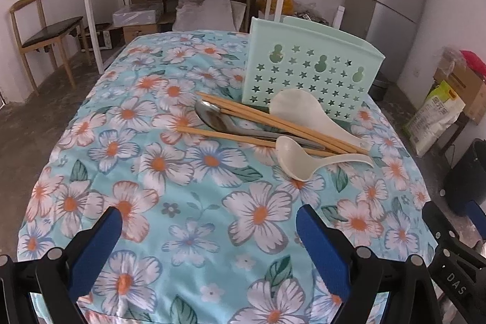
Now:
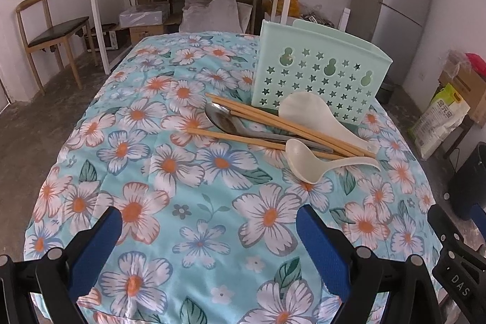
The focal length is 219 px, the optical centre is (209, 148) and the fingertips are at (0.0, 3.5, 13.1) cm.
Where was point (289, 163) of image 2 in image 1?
[279, 161]
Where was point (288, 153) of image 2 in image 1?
[278, 150]
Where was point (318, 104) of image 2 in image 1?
[309, 101]
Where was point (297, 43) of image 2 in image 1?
[287, 40]
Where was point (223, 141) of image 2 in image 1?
[213, 139]
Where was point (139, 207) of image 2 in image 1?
[129, 205]
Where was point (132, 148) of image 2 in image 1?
[123, 147]
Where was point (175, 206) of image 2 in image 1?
[165, 204]
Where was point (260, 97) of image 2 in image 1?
[250, 95]
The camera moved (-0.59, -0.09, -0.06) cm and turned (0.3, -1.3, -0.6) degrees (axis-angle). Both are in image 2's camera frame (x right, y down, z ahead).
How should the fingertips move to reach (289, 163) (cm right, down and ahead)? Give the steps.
In image 1: (279, 161)
Lens distortion: small
Corrected for the turn = (279, 161) rotated by (-0.3, 1.3, 0.6) degrees = (284, 163)
Shift in x = 284 − 289 = -5 px, too small to triangulate
Depth ≈ 22.0 cm
Right of the camera ≈ 8.4 cm
Down from the camera ≈ 1.6 cm
From the fingertips = (right, down, depth) − fingertips = (8.4, 1.6, 22.0) − (0.0, 3.5, 13.1) = (8.4, -1.9, 8.9) cm
Between the fingers? no
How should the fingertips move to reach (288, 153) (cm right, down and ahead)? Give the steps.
In image 1: (278, 150)
Lens distortion: small
Corrected for the turn = (278, 150) rotated by (-0.3, 1.3, 0.6) degrees = (283, 152)
Shift in x = 283 − 288 = -5 px, too small to triangulate
Depth ≈ 22.1 cm
Right of the camera ≈ 8.3 cm
Down from the camera ≈ 0.5 cm
From the fingertips = (right, down, depth) − fingertips = (8.3, 0.5, 22.1) − (0.0, 3.5, 13.1) = (8.3, -3.0, 9.0) cm
Between the fingers? no
